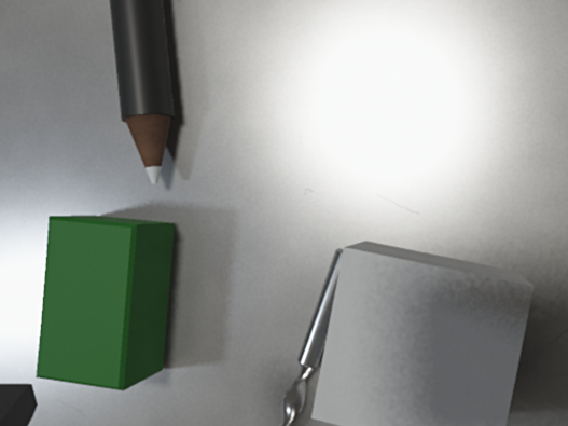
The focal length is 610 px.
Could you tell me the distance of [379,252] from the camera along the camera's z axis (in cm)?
15.2

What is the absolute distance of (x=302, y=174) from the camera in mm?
192

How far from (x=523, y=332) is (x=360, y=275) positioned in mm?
41

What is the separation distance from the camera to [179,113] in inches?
7.99

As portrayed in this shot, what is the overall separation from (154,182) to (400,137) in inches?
3.08

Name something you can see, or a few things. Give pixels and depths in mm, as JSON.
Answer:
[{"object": "block", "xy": [424, 349], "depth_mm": 144}, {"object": "marker", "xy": [141, 53], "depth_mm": 190}]

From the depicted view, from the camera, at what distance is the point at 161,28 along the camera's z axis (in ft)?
0.638

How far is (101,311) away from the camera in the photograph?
0.595 feet

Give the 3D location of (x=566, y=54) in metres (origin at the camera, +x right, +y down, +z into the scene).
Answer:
(0.082, -0.046, 0.170)

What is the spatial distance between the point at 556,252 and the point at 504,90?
0.166 feet

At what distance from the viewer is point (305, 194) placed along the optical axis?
19.1cm

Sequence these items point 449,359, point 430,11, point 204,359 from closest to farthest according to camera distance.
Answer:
1. point 449,359
2. point 430,11
3. point 204,359

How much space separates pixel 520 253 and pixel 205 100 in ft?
0.361

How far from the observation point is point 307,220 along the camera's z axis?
19.1 cm

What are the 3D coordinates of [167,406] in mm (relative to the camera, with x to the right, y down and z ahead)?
(-38, 63, 204)

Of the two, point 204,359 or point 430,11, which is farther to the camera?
point 204,359

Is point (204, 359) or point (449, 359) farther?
point (204, 359)

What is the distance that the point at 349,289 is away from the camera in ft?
0.489
